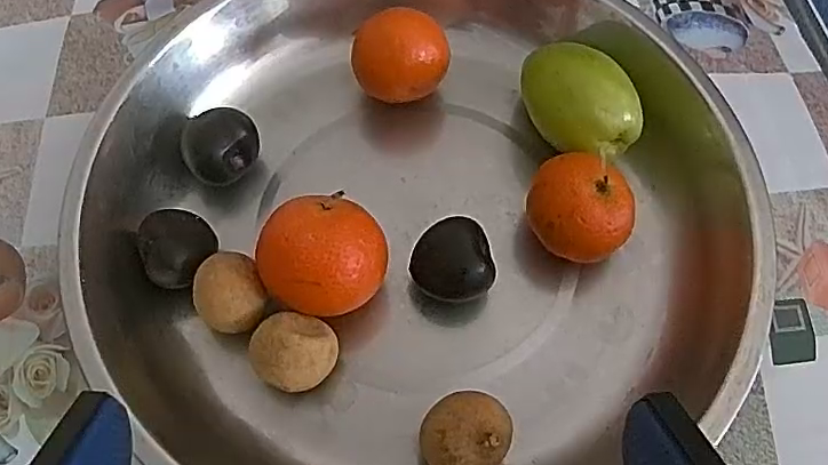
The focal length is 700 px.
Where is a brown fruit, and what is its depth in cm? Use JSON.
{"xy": [467, 434], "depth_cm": 18.9}
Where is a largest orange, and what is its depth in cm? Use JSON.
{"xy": [320, 254], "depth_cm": 20.6}
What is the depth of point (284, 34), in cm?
27.6
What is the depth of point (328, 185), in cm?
25.6
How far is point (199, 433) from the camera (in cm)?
19.8
